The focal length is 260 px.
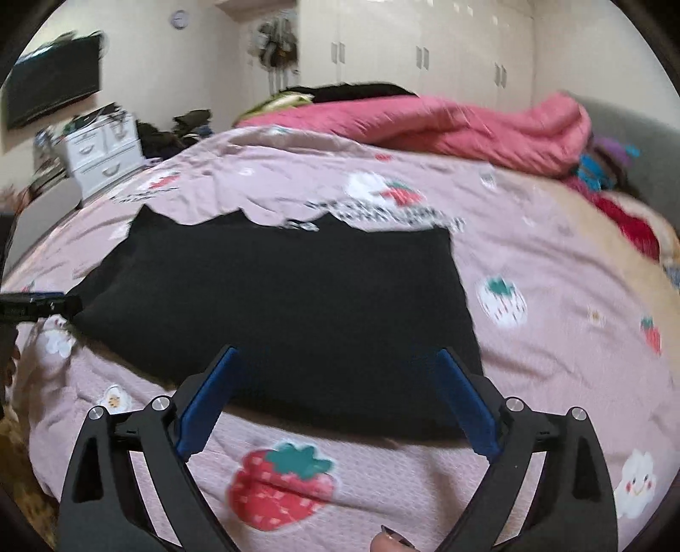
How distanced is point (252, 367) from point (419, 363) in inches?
4.53

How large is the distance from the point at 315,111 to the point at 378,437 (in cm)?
97.4

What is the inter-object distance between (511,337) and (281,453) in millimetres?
207

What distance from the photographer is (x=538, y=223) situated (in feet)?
1.227

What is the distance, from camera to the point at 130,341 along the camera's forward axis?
0.561 feet

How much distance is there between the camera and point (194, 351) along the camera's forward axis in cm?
16.5

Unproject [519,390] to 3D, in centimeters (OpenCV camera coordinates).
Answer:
(14.0, 8.6, 15.2)

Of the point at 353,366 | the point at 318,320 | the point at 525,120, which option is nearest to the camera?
the point at 353,366

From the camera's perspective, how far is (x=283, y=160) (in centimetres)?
56.7

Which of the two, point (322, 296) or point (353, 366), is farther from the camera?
point (322, 296)

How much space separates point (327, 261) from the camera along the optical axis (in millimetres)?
266

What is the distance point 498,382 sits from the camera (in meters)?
0.160

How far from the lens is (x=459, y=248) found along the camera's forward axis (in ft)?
0.987

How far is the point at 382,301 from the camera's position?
0.713 feet

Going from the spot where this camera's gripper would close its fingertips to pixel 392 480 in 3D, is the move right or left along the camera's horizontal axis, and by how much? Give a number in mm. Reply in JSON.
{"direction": "right", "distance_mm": 29}

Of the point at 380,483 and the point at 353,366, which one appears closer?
the point at 380,483

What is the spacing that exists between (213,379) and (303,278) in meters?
0.165

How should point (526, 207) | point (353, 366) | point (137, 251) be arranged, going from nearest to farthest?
point (353, 366), point (137, 251), point (526, 207)

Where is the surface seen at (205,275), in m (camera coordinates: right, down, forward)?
(-0.135, -0.003, 0.241)

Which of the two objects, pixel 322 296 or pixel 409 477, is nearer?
pixel 409 477

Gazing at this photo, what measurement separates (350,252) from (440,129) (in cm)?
80.7

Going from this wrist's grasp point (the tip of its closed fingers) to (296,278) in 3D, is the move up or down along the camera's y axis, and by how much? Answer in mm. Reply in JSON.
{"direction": "up", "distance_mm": 37}

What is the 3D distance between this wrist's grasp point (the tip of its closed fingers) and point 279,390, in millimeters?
59

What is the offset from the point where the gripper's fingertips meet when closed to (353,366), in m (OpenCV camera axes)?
(0.010, 0.023, 0.042)

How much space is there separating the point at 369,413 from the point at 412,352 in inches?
2.17

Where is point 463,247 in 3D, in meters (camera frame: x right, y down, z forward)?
(0.157, -0.039, 0.300)

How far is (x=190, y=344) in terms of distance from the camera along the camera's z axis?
0.169 meters
